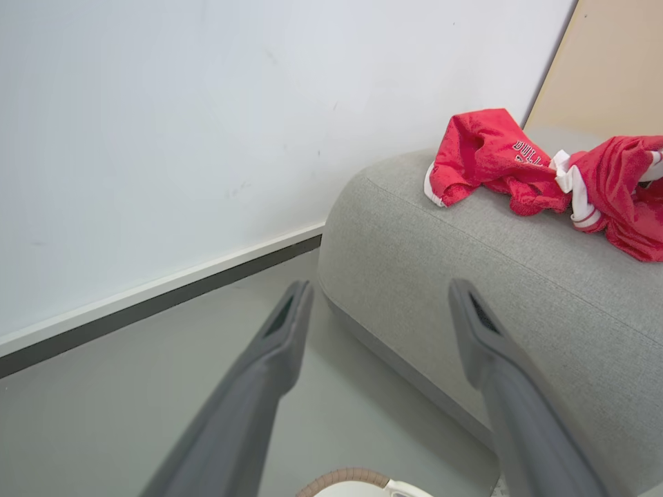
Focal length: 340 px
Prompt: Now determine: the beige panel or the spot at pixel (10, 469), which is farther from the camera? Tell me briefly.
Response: Farther: the beige panel

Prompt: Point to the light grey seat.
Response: (523, 297)

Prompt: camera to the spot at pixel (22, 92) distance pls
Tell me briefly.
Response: Maybe 15.3 inches.

